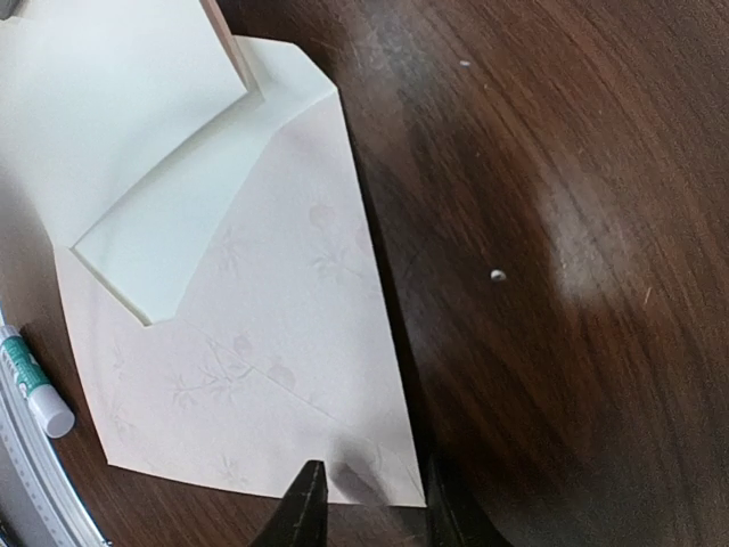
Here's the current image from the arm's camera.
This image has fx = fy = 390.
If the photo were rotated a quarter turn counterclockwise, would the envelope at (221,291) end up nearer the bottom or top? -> Bottom.
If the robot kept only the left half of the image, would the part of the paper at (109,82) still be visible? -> Yes.
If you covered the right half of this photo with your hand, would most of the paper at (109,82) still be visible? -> Yes.
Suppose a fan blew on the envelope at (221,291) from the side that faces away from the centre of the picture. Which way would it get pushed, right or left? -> Right.
